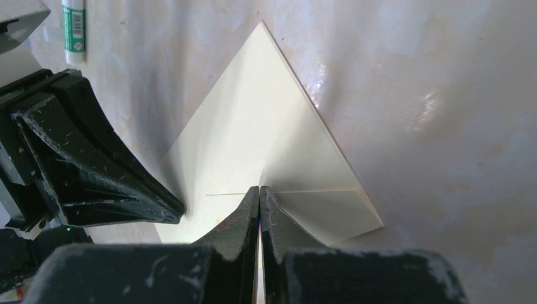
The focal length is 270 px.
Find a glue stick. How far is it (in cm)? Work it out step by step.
Location: (75, 47)
Edge pixels: (63, 32), (84, 31)
Apparent span = √((84 - 63)² + (32 - 31)²) = 21 px
Actual span ≈ 2.3 cm
Depth = focal length · actual span / apparent span = 270 · 2.3 / 21 = 29.6 cm
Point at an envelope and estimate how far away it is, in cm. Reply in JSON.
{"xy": [256, 140], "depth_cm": 15.2}
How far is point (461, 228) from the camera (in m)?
0.092
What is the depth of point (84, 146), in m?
0.175
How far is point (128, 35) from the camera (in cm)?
23.7
